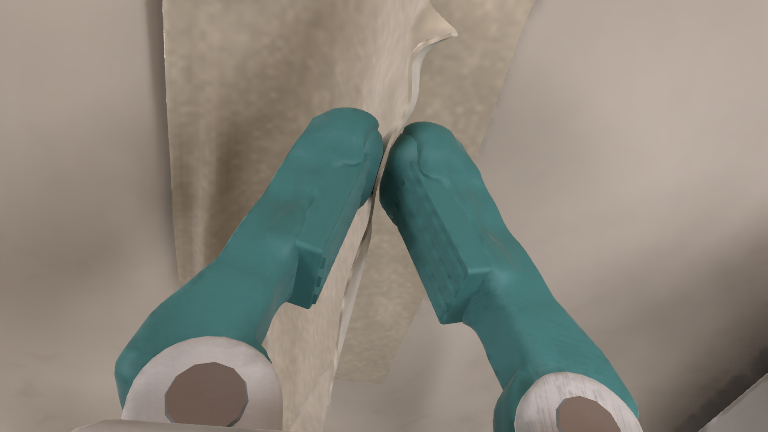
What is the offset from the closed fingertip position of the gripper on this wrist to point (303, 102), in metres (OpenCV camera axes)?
(-0.028, -0.026, 0.069)

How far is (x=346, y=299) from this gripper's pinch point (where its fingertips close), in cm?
4.4

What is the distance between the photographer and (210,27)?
168mm

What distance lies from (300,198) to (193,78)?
0.355ft

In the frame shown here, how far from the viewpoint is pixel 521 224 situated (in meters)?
0.241

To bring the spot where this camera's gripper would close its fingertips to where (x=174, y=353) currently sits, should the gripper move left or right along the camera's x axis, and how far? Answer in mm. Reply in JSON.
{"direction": "left", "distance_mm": 25}

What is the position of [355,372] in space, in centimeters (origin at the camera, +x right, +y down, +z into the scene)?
(-1.7, 9.4, 32.1)

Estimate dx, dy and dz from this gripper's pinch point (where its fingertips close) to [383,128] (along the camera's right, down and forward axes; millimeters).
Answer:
(1, -9, 18)

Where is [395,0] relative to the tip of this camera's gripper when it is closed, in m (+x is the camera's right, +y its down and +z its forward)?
(0.004, -0.043, 0.019)

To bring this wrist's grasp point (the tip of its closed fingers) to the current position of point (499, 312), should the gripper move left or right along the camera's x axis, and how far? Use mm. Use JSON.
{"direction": "right", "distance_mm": 20}

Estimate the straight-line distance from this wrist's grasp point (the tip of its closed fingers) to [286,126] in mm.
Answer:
87

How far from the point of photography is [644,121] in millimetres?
204

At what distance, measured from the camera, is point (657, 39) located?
182 millimetres

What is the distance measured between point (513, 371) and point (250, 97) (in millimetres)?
141

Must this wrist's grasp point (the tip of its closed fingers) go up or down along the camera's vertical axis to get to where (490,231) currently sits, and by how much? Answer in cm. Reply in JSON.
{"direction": "down", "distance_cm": 1.7}

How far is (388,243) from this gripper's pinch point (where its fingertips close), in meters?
0.126

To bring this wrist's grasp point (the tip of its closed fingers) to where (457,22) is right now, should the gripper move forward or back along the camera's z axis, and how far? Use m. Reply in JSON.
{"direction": "forward", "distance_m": 0.052}

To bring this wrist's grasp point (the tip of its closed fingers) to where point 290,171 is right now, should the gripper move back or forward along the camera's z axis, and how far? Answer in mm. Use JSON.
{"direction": "back", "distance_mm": 23}

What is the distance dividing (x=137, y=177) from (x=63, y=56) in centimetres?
5.4

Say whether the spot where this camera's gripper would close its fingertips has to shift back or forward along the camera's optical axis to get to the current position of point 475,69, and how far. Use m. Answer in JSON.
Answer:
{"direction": "forward", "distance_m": 0.065}
